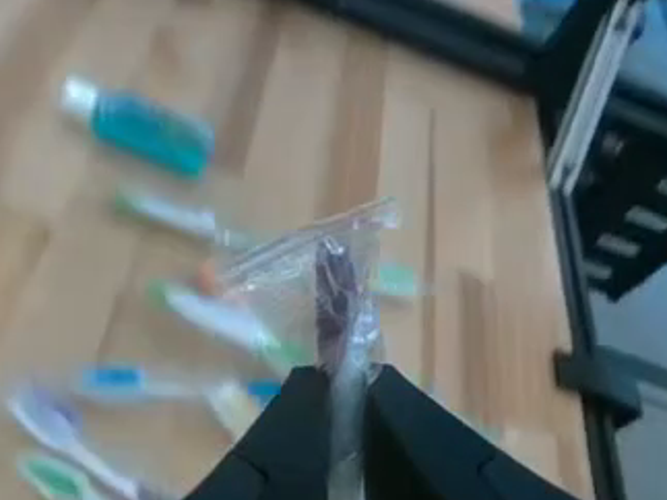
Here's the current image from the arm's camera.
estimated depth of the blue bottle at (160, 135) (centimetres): 39
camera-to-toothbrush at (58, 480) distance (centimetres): 28
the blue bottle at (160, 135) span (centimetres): 9
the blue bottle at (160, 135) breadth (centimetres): 3
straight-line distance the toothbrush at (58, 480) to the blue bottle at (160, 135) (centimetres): 20
